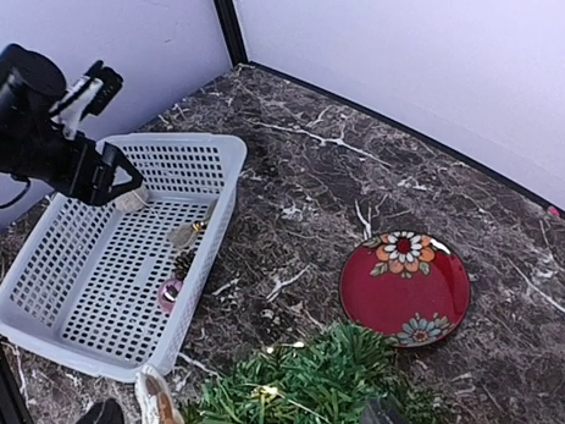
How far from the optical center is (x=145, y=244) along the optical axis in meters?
0.587

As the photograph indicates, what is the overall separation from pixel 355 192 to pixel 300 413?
443 mm

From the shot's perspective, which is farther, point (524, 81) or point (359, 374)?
point (524, 81)

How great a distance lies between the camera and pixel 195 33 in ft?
2.771

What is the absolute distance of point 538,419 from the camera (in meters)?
0.357

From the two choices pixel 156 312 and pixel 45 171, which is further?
pixel 156 312

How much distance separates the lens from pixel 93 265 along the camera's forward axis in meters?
0.571

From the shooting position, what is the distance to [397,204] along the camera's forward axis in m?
0.575

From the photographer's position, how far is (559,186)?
0.524 m

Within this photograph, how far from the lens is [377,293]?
483 mm

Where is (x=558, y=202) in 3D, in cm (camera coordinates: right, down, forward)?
(41.6, -1.4, 53.8)

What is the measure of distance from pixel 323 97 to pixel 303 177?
0.209m

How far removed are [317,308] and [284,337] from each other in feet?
0.174

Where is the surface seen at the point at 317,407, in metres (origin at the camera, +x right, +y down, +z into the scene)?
(0.018, 0.092, 0.184)

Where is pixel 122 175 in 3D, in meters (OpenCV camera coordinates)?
(-0.186, -0.043, 0.463)

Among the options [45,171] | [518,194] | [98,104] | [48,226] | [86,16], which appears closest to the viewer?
[45,171]

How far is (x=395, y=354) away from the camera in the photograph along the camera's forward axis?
1.432 feet

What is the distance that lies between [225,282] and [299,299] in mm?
102

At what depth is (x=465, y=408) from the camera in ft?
1.260

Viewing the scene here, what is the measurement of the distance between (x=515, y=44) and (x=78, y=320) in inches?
27.05

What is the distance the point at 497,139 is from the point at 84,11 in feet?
2.406

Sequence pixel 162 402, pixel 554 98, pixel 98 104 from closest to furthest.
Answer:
pixel 162 402 < pixel 98 104 < pixel 554 98

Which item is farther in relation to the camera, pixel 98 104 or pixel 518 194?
pixel 518 194
